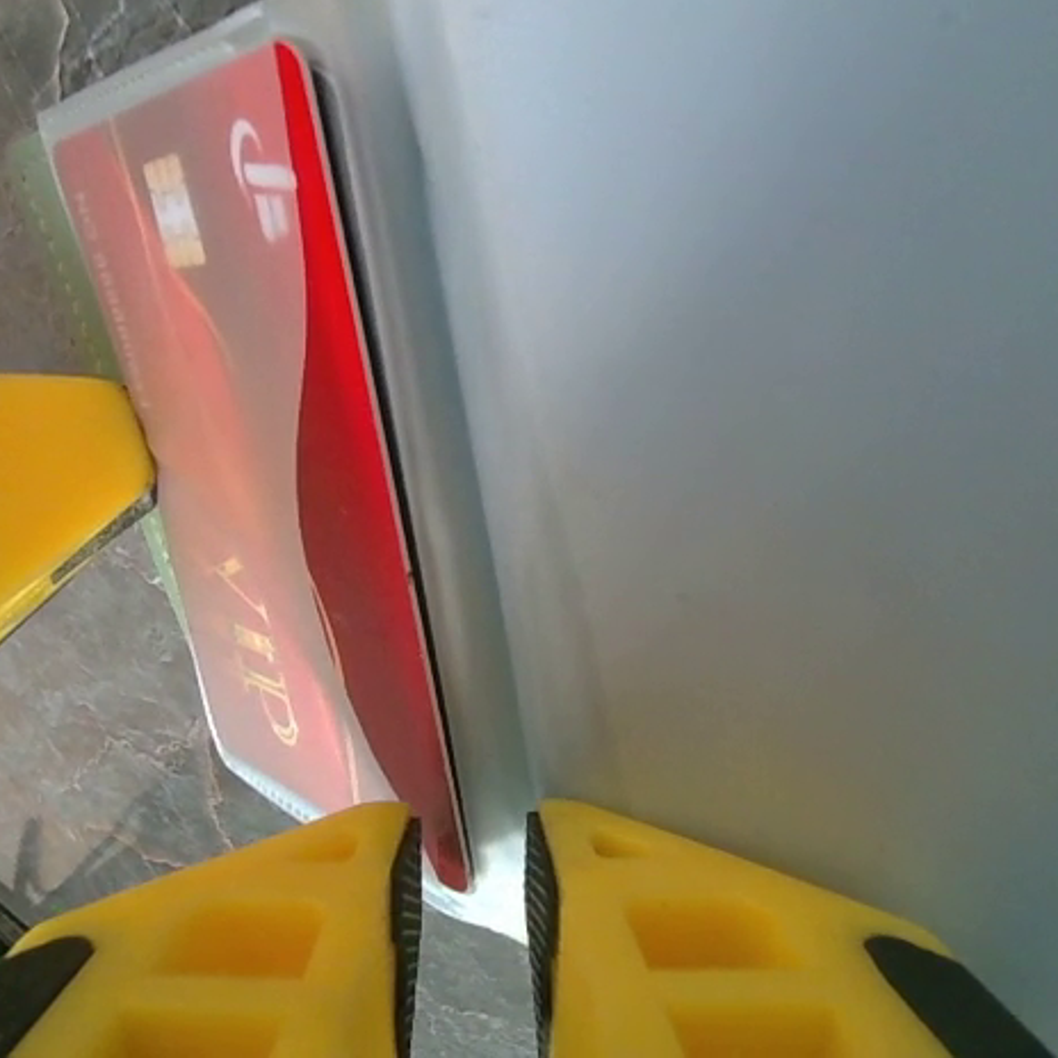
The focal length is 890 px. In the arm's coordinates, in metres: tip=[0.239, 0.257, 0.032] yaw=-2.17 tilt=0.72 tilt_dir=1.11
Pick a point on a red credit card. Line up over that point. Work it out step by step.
Red credit card: at (201, 192)
Spot straight below the gripper: (551, 765)
Gap right in the picture ≈ -0.038 m
Gap up in the picture ≈ 0.060 m
Picture right, in the arm's axes = (cos(yaw), sin(yaw)) = (cos(-2.17), sin(-2.17)) = (-0.564, -0.826)
Picture up, in the arm's axes = (-sin(yaw), cos(yaw)) = (0.826, -0.564)
Move = gap right × picture right + gap up × picture up = -0.038 × (-0.564, -0.826) + 0.060 × (0.826, -0.564) = (0.071, -0.002) m
New position = tip + move = (0.239, 0.257) + (0.071, -0.002) = (0.310, 0.255) m
Length of the move = √(0.071² + (-0.002)²) = 0.071 m
Lined up already (within 0.02 m)? 0.071 ≥ 0.02, so no
